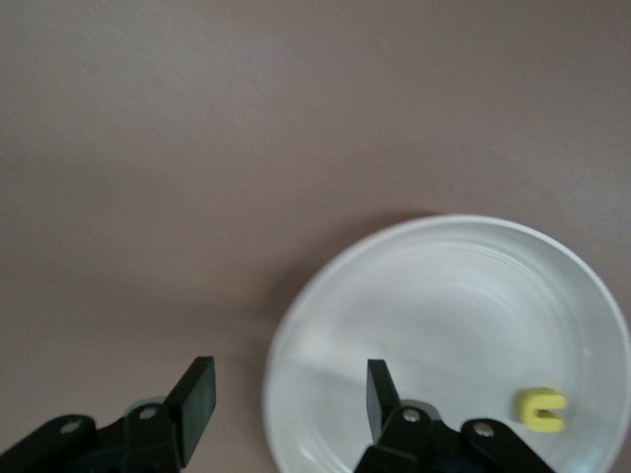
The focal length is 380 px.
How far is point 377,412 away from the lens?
0.418ft

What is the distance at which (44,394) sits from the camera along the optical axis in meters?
0.22

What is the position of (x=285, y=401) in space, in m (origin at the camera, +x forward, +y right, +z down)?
(0.210, -0.018, 0.090)

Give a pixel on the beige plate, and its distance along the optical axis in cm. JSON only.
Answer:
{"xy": [444, 286], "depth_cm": 21.5}

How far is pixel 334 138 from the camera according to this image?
0.21m

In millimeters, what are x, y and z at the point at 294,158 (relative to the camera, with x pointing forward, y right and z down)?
(208, -13, -44)

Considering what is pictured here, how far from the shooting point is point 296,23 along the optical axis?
0.652 ft

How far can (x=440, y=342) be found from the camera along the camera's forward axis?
22.0 cm

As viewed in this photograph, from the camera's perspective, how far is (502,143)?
210 millimetres

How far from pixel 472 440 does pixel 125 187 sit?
0.652 feet

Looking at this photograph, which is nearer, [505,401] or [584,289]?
[584,289]

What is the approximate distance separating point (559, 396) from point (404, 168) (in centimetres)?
16.0

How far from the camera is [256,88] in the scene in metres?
0.20

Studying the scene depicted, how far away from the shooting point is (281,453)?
20.9 centimetres

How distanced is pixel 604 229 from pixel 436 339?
0.12 metres

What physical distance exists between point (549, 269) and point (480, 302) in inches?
1.56
